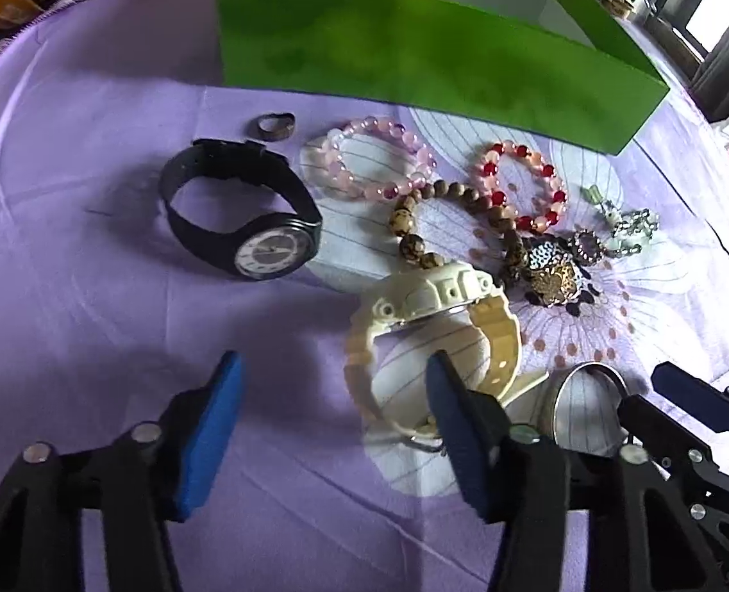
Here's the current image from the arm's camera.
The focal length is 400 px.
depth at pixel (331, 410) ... 14.0 centimetres
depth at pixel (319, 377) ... 14.4 centimetres
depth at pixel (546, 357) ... 16.6 centimetres
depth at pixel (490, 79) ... 18.8 centimetres
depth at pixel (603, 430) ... 15.7 centimetres
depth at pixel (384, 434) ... 14.1 centimetres
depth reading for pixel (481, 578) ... 12.3 centimetres
